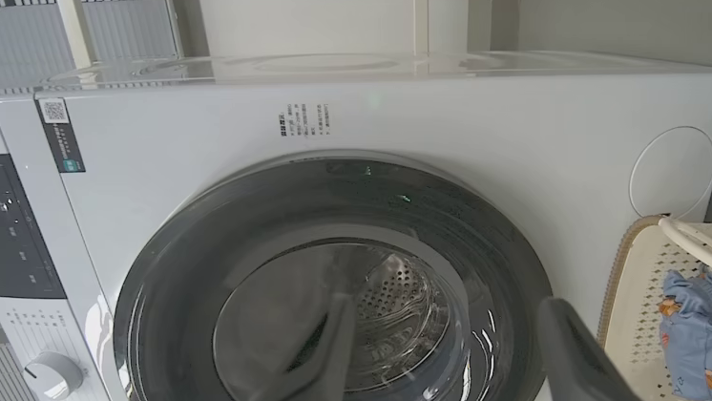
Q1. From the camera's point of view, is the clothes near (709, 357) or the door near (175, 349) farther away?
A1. The door

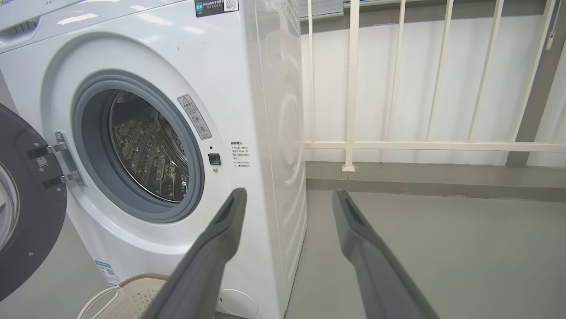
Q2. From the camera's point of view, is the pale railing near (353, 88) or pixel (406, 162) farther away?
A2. Pixel (406, 162)

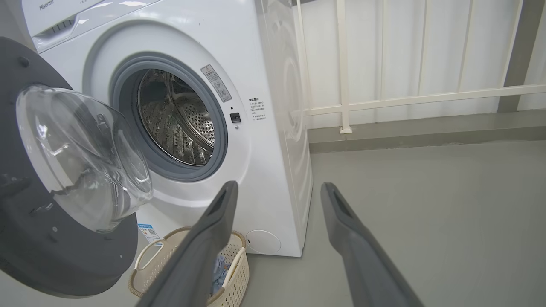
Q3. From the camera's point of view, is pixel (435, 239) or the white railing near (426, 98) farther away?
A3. The white railing near (426, 98)

